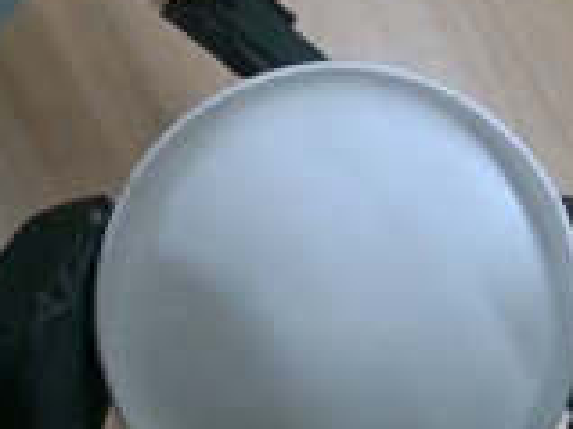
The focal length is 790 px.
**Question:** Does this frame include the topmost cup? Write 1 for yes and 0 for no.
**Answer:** 1

